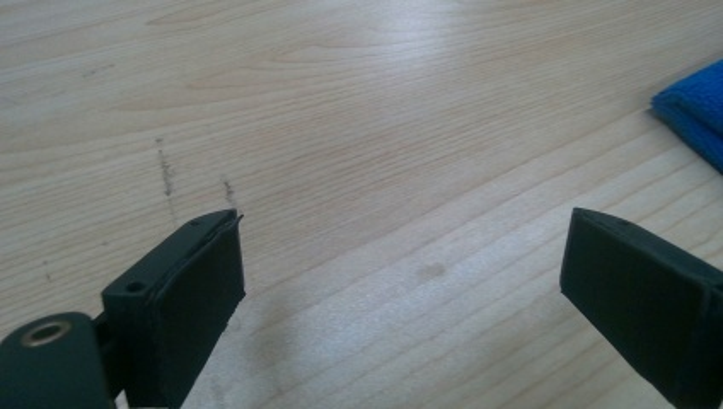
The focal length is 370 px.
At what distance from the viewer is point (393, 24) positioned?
0.190 meters

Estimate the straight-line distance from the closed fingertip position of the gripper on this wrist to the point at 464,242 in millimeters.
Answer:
32

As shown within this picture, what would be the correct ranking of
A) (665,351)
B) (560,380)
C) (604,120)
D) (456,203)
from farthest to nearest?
(604,120) → (456,203) → (560,380) → (665,351)

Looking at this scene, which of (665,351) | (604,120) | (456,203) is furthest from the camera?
(604,120)

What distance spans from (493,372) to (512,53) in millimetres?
147

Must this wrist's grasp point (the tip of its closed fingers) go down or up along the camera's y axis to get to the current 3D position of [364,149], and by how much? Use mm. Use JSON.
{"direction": "up", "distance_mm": 30}

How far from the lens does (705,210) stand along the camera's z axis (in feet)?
0.452

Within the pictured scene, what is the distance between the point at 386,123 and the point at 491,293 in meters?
0.080

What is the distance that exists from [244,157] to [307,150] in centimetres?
2.5

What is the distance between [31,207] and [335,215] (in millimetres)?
112

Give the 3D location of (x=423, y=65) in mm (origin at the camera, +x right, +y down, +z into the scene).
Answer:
(29, -66, 175)

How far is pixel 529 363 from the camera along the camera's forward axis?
0.364 feet

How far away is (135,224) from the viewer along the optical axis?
5.21 inches

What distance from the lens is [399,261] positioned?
127 mm

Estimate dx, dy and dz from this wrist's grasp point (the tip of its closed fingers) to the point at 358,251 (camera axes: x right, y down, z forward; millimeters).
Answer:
(-11, 9, 15)

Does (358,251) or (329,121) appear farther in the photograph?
(329,121)

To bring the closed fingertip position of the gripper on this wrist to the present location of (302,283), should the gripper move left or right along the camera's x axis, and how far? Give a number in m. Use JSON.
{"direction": "left", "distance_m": 0.029}

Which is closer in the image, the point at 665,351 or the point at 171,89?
the point at 665,351

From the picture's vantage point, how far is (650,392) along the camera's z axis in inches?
4.23

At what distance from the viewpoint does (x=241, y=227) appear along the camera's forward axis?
0.434ft

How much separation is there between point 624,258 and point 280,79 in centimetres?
14.9

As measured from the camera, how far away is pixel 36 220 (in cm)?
13.3

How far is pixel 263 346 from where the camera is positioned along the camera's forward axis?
11.3cm

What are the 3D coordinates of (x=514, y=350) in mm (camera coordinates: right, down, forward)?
(47, 45, 113)

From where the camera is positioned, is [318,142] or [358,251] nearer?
[358,251]

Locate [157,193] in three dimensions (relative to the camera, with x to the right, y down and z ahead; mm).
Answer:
(-77, -4, 139)

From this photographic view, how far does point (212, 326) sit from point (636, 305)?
0.086 meters
